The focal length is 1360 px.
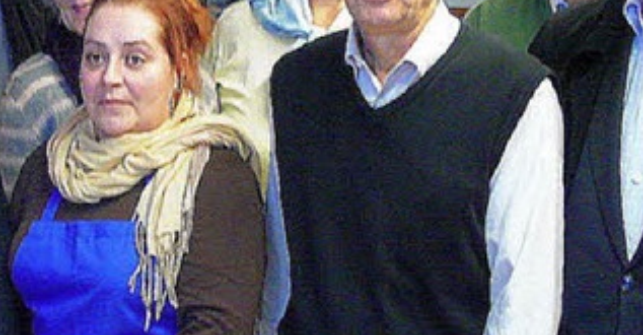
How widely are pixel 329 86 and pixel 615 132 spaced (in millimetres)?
436

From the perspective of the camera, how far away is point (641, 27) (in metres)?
2.07

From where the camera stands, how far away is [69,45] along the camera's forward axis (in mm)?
2621

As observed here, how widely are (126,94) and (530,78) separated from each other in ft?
2.26

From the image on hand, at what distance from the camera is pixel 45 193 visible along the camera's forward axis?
91.9 inches

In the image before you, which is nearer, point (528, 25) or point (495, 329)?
point (495, 329)

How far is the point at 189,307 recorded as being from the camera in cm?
223

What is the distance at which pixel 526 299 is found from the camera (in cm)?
195

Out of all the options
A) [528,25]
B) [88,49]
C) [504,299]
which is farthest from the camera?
[528,25]

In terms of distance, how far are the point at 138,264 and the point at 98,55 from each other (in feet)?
1.20

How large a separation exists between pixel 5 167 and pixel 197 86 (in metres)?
0.46

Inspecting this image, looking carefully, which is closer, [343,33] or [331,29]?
[343,33]

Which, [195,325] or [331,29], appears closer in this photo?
[195,325]

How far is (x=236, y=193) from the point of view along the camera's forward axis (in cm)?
228

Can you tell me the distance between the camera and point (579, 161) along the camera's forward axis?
82.4 inches

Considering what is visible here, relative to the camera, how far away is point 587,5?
2284 mm

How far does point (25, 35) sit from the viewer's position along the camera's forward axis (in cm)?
307

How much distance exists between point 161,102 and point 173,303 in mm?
341

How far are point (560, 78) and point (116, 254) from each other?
0.77 m

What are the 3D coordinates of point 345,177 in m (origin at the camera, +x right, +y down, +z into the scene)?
(0.04, 0.02, 2.06)

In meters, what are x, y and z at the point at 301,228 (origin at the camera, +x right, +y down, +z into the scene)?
(-0.03, 0.09, 2.13)

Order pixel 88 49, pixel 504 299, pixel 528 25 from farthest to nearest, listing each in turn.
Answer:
pixel 528 25 → pixel 88 49 → pixel 504 299

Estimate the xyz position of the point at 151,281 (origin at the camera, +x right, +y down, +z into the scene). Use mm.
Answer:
(-278, 185, 2227)
